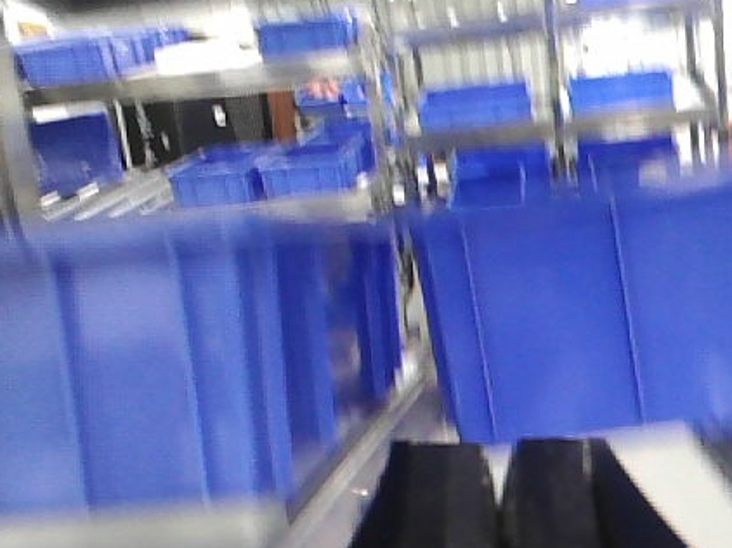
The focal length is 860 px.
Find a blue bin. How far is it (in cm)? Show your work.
Pixel: (163, 361)
Endpoints: (154, 219), (171, 501)
Size in pixels = √((171 − 154)² + (501 − 219)²) = 283 px
Actual size ≈ 14.7 cm
Distance from the camera = focal length × actual size ÷ size in pixels = 860 × 14.7 ÷ 283 = 44.7 cm
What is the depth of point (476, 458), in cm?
10.9
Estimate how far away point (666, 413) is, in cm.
56.0
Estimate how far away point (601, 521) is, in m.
0.10
